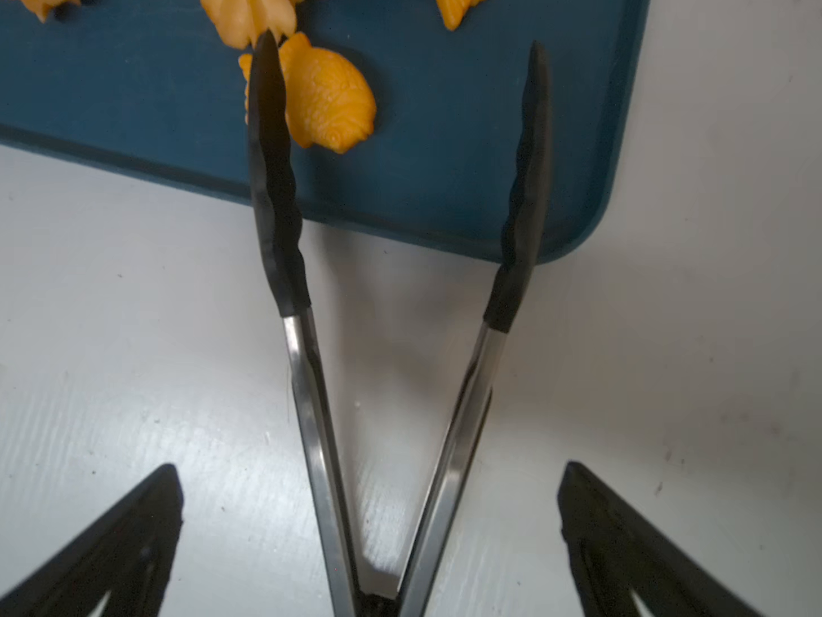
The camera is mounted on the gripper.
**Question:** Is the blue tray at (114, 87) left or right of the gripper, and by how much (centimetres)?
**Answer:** Approximately 11.7 cm to the left.

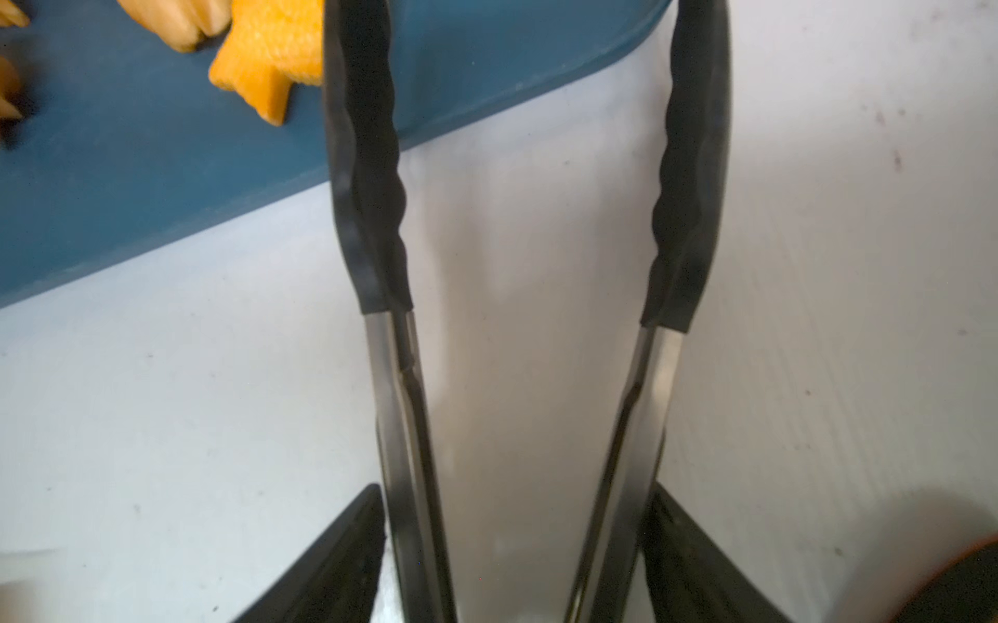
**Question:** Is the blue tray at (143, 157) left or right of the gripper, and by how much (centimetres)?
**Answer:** Approximately 14.2 cm to the left.

